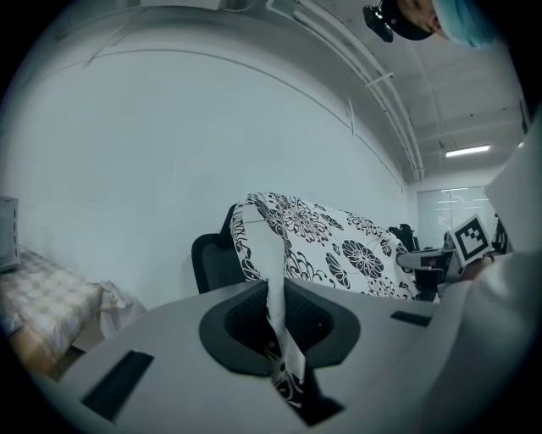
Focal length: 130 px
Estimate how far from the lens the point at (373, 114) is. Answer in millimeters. 636 millimeters
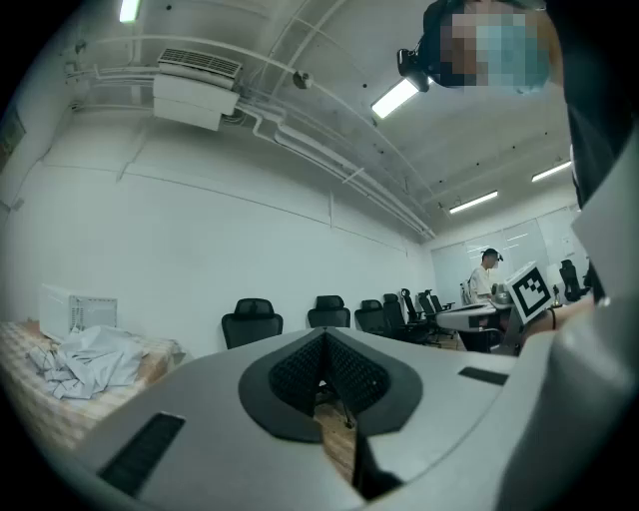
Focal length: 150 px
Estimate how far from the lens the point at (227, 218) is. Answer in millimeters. 1330 millimeters
